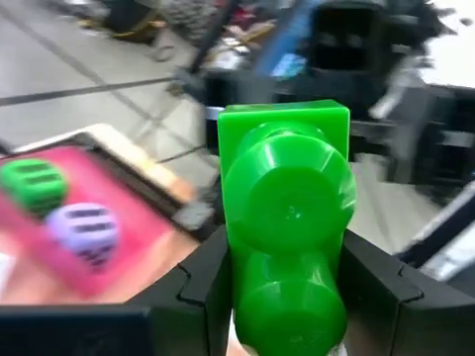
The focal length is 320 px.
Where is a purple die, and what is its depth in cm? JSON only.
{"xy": [83, 222], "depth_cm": 47.2}
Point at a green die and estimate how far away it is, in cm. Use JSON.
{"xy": [30, 179], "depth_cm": 47.5}
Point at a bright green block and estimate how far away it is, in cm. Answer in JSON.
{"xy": [287, 178], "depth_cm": 6.7}
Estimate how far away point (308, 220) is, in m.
0.070
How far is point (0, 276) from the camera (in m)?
0.411
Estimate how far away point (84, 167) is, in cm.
66.0
